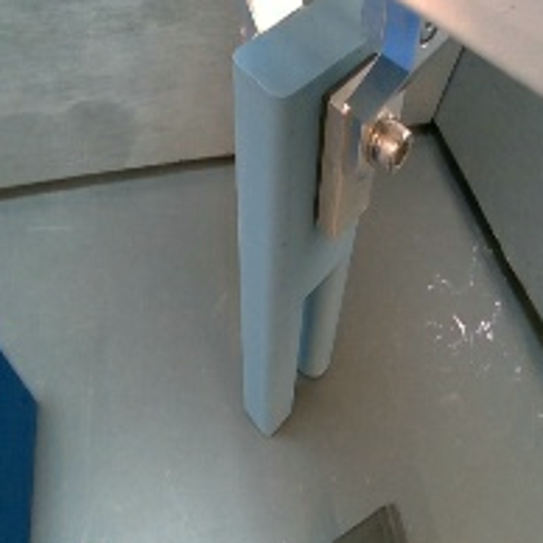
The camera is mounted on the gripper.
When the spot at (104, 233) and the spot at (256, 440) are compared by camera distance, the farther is the spot at (104, 233).
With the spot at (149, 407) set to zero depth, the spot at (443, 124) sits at four inches.
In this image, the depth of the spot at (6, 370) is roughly eight inches.
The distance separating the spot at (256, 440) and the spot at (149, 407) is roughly two inches.
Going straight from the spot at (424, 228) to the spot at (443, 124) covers three inches.
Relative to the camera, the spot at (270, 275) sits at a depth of six inches.
